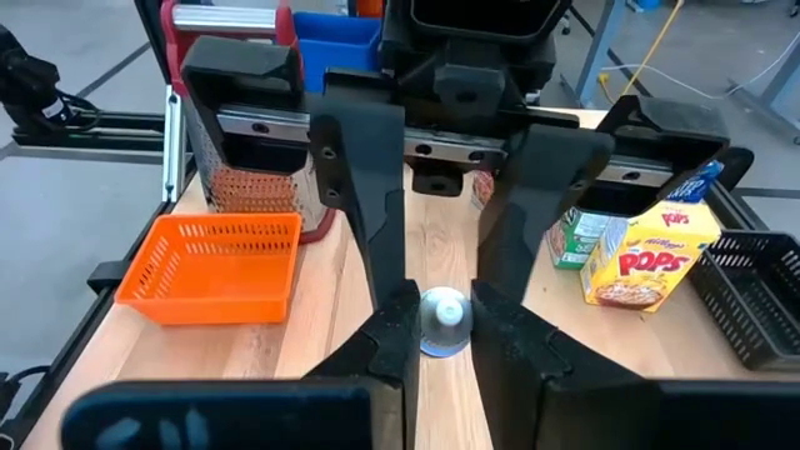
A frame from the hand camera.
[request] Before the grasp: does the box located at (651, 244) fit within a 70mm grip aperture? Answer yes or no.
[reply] No.
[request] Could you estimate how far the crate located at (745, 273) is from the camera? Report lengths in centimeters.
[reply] 46.5cm.
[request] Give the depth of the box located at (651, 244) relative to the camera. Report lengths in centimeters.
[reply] 35.9cm.
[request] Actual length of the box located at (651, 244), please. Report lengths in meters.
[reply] 0.130m.
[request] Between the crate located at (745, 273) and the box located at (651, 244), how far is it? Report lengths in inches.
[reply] 8.3in.
